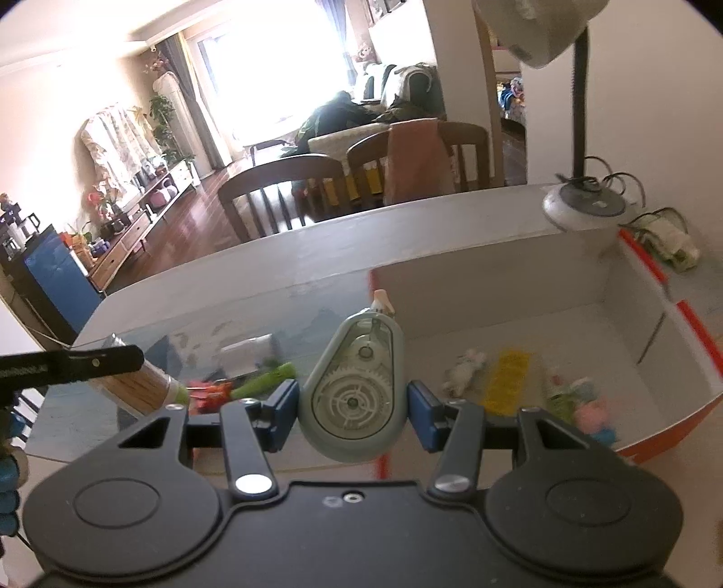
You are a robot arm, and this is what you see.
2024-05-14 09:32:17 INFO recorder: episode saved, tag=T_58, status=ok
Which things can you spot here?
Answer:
I can see a black gripper, a grey-green dispenser, an open white box with red edges, small colourful items, a lamp, wooden chairs, a low cabinet and a window with curtains.
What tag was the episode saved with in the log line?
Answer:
The episode was saved with the tag T_58.
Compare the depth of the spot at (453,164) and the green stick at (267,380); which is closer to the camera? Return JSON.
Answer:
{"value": "green stick at (267,380)"}
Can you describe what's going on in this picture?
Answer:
A black two-jawed gripper is holding a rounded grey-green object above a table. An open box with a few small colourful things inside sits on the right, and more small items lie on the left. Behind the table are wooden chairs and a sunlit room.
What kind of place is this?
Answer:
It looks like the living and dining area of a home, with a table in front and a bright window at the back.
